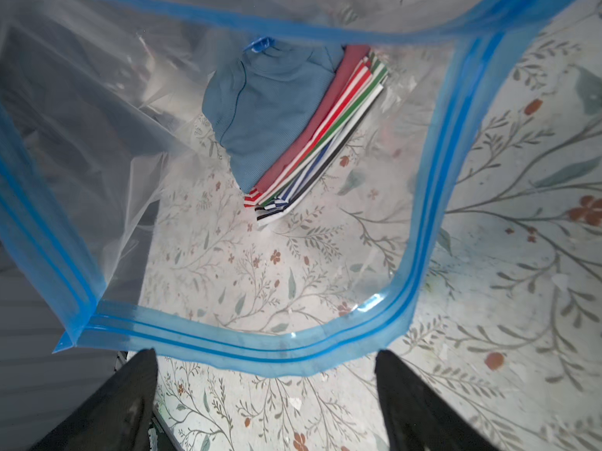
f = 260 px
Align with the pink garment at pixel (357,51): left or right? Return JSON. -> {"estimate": "right"}
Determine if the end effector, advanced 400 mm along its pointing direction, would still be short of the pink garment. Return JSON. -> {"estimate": false}
